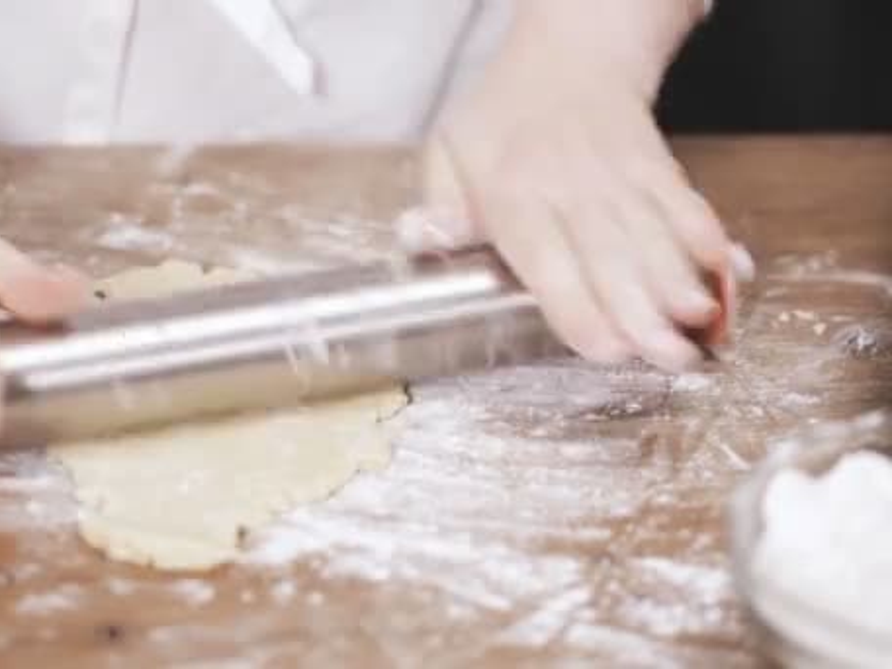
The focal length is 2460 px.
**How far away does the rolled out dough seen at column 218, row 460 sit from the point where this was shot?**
That's 94.3 cm.

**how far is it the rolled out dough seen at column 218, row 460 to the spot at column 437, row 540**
Looks like 9.8 cm.

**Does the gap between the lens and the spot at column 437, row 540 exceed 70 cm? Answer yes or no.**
yes

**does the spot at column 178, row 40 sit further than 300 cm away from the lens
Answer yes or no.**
no

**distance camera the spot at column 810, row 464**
Depth: 83.2 cm.

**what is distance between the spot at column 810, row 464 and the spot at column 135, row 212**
Just about 37.5 cm.

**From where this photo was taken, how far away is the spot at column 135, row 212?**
Roughly 109.8 cm from the viewpoint.

